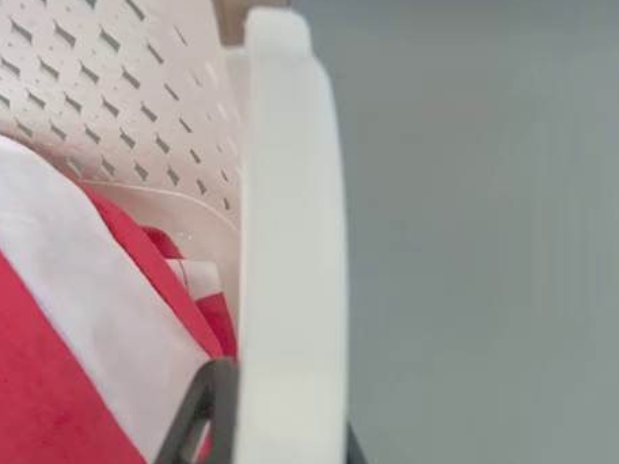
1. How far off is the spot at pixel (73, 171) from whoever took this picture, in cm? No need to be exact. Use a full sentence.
Along the camera's viewing axis, the spot at pixel (73, 171) is 20 cm out.
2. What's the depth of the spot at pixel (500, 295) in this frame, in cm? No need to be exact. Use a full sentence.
In camera coordinates, the spot at pixel (500, 295) has a depth of 22 cm.
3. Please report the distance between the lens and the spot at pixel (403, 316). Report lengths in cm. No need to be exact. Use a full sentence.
The spot at pixel (403, 316) appears at a camera distance of 22 cm.
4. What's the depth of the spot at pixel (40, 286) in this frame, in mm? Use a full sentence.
From where the picture was taken, the spot at pixel (40, 286) is about 168 mm away.
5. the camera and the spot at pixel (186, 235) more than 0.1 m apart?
yes
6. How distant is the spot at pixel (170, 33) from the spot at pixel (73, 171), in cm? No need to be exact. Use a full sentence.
Measured point to point, the spot at pixel (73, 171) and the spot at pixel (170, 33) are 7 cm apart.
